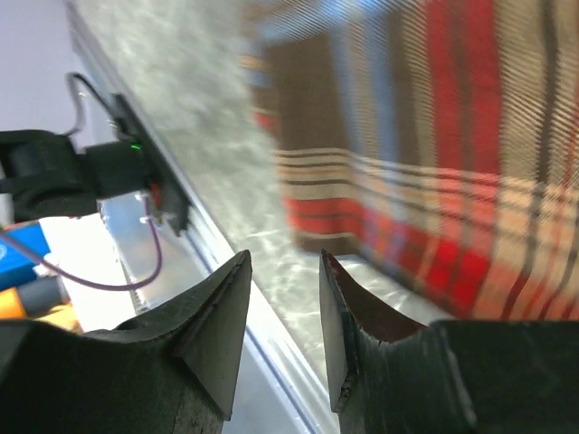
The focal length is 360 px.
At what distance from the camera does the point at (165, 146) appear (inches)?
15.2
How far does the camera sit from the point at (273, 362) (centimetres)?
33.5
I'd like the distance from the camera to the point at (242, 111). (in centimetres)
24.1
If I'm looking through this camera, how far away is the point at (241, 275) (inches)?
5.0
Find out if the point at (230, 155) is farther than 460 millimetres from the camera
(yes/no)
no
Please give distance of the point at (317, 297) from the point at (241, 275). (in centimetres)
12.4
